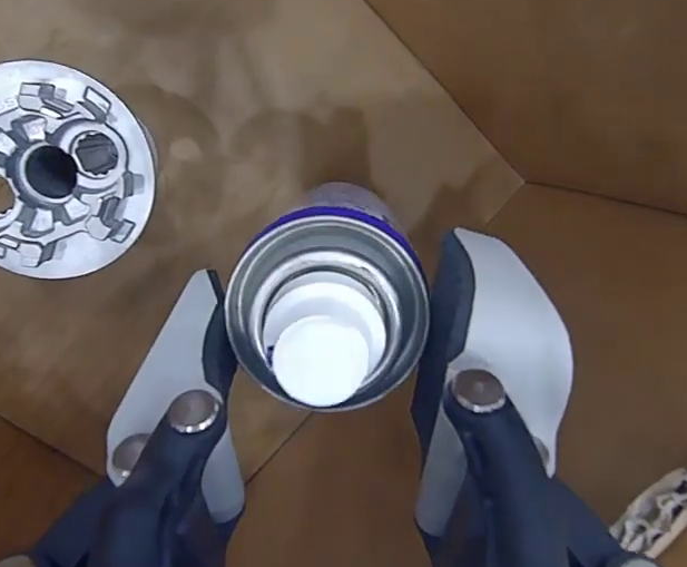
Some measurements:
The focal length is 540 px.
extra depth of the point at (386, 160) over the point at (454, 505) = 0.135 m.
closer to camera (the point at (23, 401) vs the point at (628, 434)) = The point at (628, 434).
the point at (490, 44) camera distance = 0.151 m.
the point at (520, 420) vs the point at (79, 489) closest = The point at (520, 420).
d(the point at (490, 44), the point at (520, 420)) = 0.114 m.
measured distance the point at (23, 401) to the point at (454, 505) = 0.200 m.
